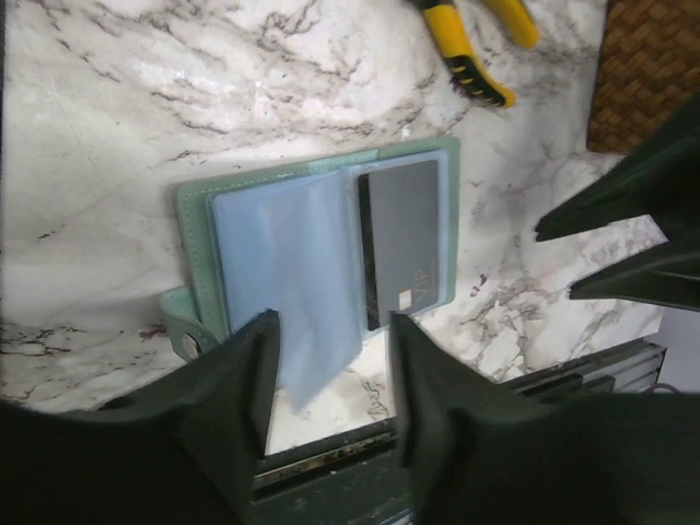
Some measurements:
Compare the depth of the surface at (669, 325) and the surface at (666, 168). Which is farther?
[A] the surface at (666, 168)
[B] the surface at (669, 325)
B
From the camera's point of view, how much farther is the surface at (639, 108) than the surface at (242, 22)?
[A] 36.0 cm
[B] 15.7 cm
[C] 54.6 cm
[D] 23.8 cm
B
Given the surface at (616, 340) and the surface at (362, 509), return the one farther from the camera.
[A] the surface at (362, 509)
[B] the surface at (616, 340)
B
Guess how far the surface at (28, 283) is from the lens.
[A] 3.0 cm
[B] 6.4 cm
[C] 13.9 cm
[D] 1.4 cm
C
